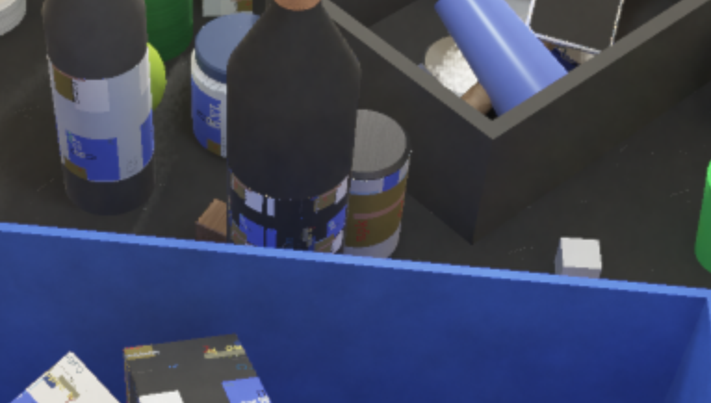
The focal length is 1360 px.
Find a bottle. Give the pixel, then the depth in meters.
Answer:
(99, 60), 0.977 meters

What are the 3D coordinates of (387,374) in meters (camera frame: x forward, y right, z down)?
(0.875, 0.020, 0.110)

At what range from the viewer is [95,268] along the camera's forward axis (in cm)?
81.6

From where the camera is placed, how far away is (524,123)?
3.408ft

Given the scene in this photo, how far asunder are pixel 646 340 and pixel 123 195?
1.480 ft

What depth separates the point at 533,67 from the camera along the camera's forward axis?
112.0cm

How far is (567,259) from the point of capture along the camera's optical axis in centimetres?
106.4

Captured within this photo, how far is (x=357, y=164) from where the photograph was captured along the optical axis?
100.5 cm

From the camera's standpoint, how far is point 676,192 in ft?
3.809

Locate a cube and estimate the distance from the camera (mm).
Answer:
[578, 259], 1065 mm

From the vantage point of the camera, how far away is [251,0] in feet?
4.165

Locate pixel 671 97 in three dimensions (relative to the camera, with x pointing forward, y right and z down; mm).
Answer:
(1215, 274, -91)

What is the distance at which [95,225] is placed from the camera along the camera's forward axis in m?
1.092
